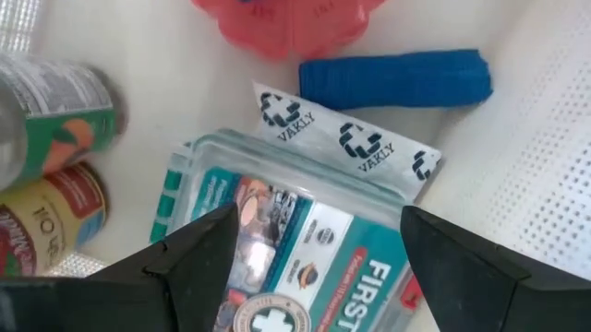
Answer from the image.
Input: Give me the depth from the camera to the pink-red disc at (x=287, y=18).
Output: The camera is 17 centimeters from the pink-red disc at (x=287, y=18).
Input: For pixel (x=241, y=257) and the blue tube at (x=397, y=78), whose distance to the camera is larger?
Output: The blue tube at (x=397, y=78) lies farther out.
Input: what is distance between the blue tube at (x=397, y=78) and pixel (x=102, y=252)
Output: I get 24 centimeters.
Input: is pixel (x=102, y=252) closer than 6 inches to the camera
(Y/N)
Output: N
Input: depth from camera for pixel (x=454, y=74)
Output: Its depth is about 17 centimeters.
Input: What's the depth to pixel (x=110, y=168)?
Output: I'd say 21 centimeters.
